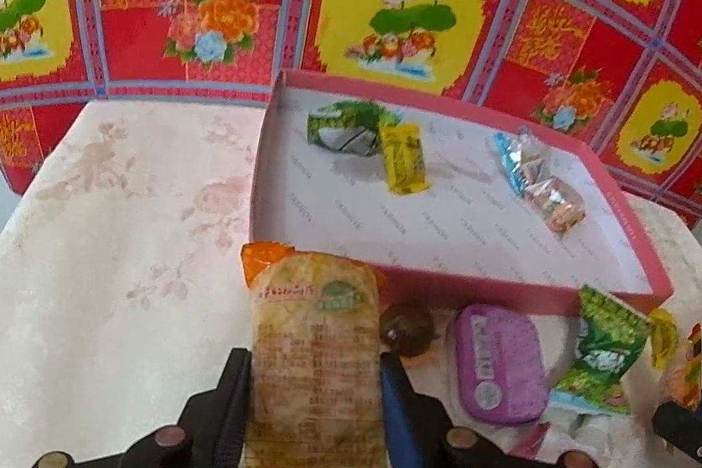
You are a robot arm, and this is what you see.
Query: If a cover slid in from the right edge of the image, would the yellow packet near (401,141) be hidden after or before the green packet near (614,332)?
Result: after
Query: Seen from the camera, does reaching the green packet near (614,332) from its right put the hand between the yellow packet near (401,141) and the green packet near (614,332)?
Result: no
